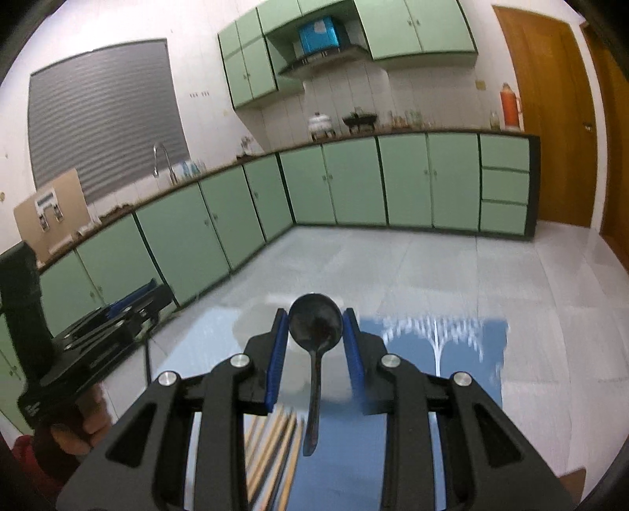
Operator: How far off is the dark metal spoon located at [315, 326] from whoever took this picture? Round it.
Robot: The camera is 5 inches from the dark metal spoon located at [315, 326].
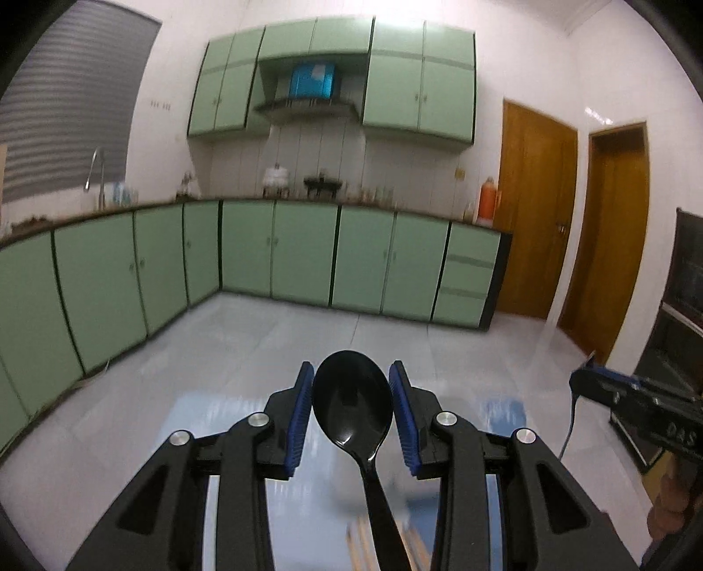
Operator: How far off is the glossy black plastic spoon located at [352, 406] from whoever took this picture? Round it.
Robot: The camera is 4 inches from the glossy black plastic spoon located at [352, 406].
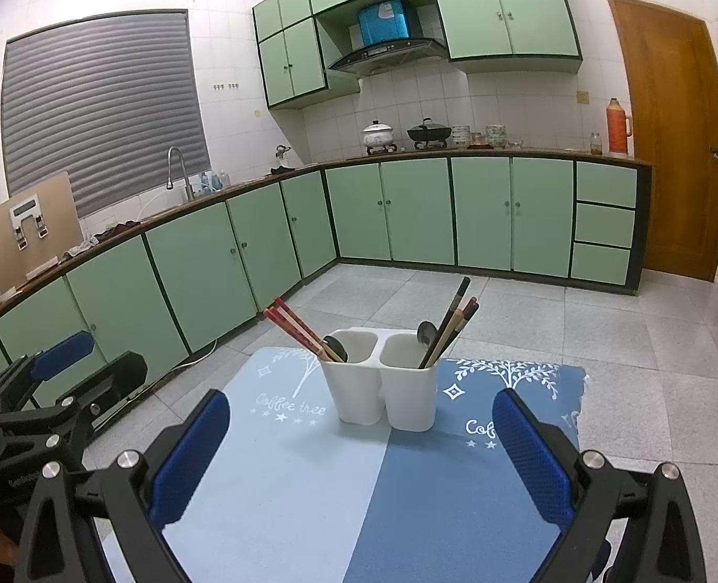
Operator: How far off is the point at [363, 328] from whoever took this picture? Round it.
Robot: The camera is 17 inches from the point at [363, 328].
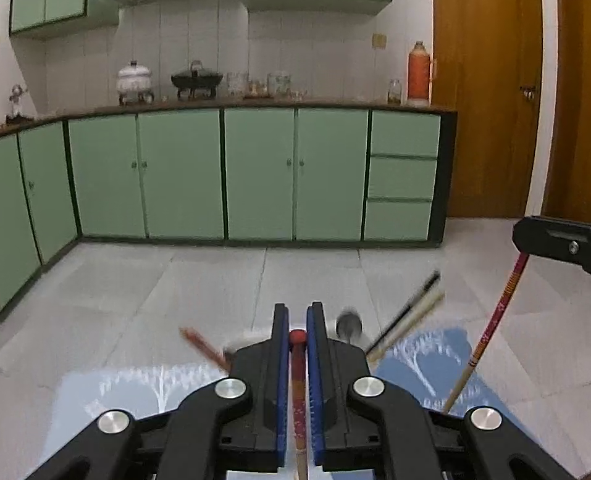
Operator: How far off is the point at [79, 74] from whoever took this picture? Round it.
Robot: The camera is 85 inches from the point at [79, 74].
